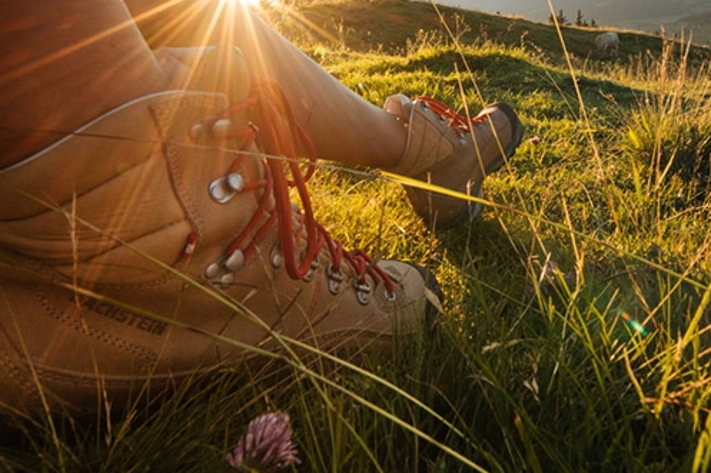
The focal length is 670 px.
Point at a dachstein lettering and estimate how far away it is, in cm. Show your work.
Location: (125, 316)
Edge pixels: (85, 302), (166, 330)
Span in pixels = √((166 - 85)² + (330 - 302)²) = 86 px
Physical span ≈ 4.5 cm
Depth = focal length · physical span / span in pixels = 670 · 4.5 / 86 = 35.1 cm
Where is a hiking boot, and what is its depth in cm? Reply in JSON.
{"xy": [148, 266], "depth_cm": 33.3}
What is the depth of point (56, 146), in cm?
30.3
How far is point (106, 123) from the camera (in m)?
0.311
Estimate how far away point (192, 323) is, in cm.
36.7
